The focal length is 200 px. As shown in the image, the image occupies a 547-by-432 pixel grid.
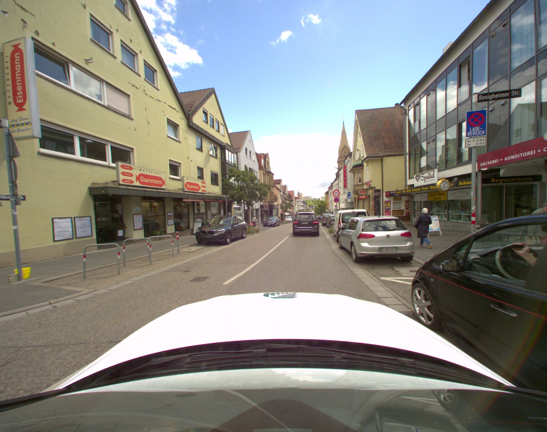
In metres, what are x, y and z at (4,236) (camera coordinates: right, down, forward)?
(-8.65, 0.68, 6.50)

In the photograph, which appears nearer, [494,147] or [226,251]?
[226,251]

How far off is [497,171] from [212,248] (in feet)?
51.1

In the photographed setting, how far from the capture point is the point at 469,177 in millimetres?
12758

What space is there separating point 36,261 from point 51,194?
95.4 inches

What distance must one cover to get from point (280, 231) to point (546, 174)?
53.6ft

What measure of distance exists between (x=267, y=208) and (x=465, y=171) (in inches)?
1211

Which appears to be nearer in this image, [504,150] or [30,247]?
[30,247]

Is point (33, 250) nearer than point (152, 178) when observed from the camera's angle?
Yes

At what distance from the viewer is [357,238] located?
6.35 m

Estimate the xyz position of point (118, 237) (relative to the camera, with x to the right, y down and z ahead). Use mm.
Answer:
(-8427, 1168, 10847)

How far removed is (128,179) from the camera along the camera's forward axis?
9866 millimetres

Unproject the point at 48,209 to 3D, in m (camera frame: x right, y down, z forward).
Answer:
(-8.46, -0.21, 7.55)

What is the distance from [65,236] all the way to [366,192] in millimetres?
24675

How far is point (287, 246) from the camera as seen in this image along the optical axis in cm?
979

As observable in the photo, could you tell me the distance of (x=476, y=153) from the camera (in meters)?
11.4

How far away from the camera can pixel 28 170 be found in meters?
7.08

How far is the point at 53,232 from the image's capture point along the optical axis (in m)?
7.72

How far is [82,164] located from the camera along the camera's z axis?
28.7ft

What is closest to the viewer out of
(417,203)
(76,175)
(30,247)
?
(30,247)

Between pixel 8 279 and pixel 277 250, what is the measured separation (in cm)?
767

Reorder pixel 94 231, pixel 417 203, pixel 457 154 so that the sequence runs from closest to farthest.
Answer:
pixel 94 231, pixel 457 154, pixel 417 203

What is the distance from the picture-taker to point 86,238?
28.9ft
